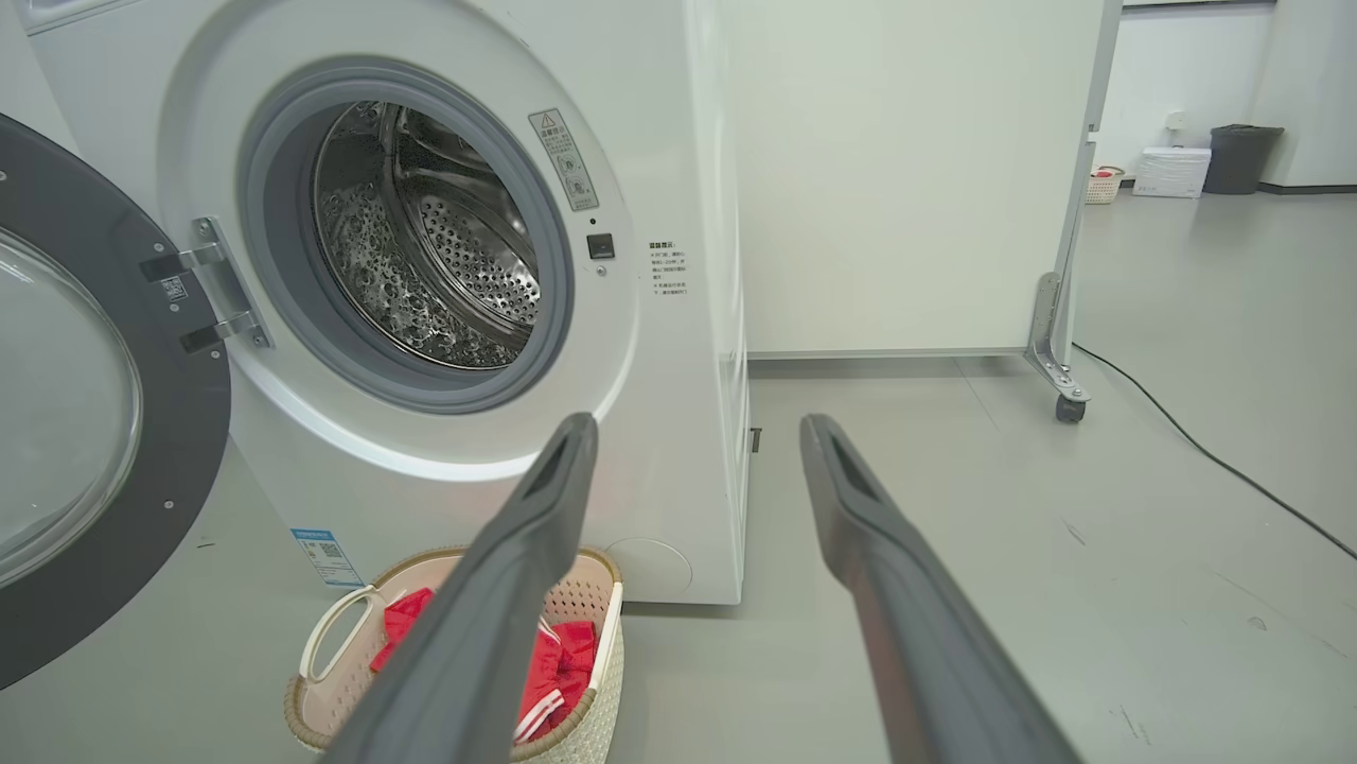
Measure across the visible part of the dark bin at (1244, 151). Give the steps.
Actual size ≈ 28.2 cm
Opposite edges: (1239, 194), (1248, 125)
Apparent size = √((1248 − 1239)² + (194 − 125)²) = 70 px
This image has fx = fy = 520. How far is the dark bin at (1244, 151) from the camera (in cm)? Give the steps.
Depth = focal length × actual size ÷ apparent size = 520 × 28.2 ÷ 70 = 209.5 cm
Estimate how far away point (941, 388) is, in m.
1.06
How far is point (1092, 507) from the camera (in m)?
0.74
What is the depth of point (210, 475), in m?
0.48
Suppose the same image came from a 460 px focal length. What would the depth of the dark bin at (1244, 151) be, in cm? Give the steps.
Depth = focal length × actual size ÷ apparent size = 460 × 28.2 ÷ 70 = 185.3 cm
